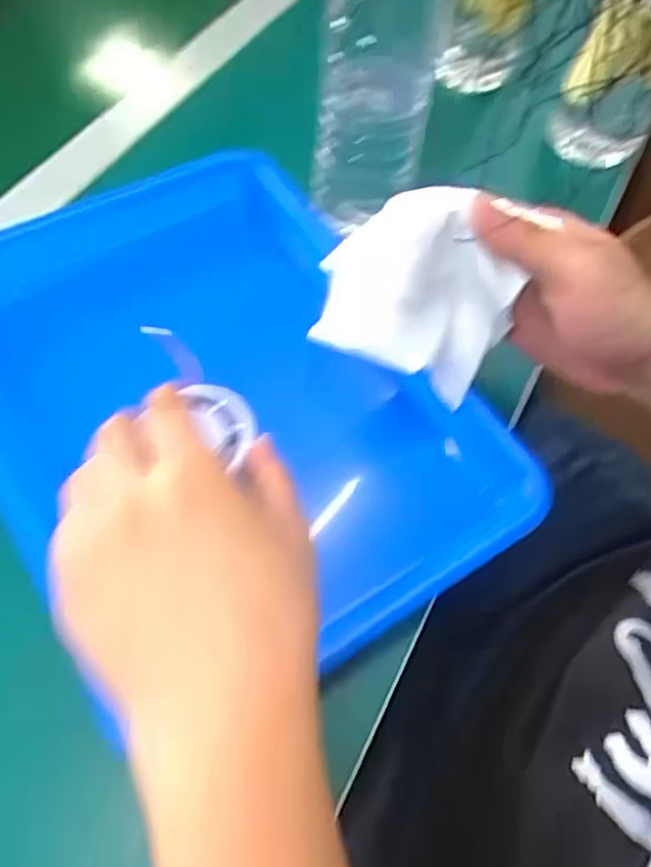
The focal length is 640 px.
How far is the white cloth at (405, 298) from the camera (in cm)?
33.9
